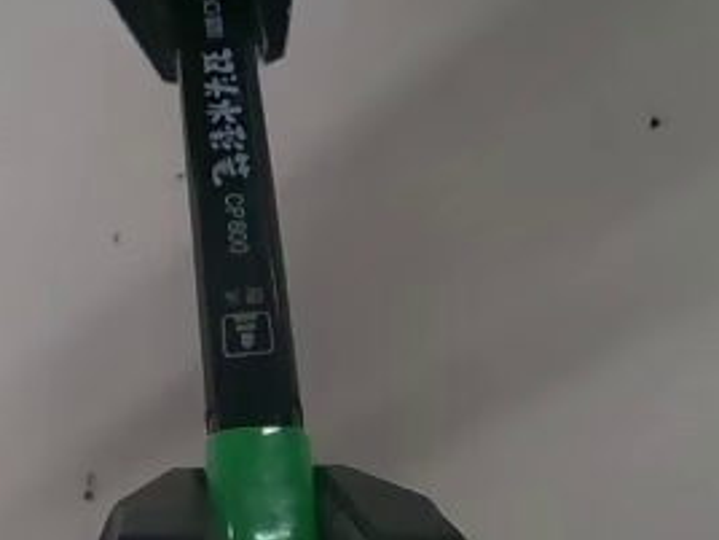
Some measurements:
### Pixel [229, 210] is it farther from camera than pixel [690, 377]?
nope

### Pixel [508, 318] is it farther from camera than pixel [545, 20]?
nope

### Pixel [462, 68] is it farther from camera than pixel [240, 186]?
yep

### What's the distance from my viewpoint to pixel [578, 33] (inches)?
8.0 in

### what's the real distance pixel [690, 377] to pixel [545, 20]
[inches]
3.1 in

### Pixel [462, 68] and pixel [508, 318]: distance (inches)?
2.3 in

